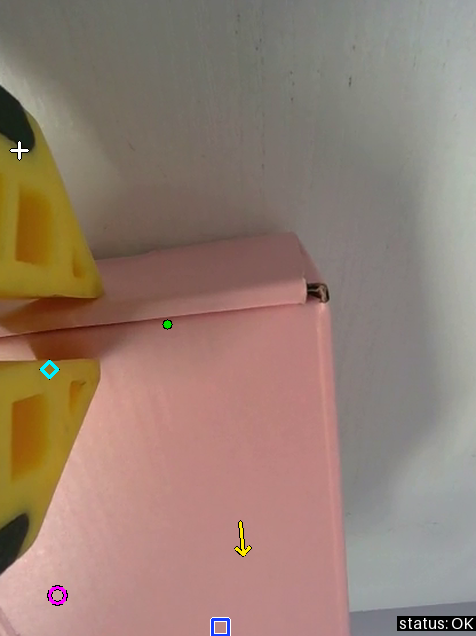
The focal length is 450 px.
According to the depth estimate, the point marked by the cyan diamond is 69 millimeters from the camera.
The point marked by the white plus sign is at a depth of 62 millimeters.
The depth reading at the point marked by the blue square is 141 millimeters.
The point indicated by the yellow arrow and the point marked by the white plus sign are 111 millimeters apart.
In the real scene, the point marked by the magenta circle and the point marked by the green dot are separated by 101 millimeters, point to point.
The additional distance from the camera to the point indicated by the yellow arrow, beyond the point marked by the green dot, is 33 millimeters.
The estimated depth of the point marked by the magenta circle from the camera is 132 millimeters.
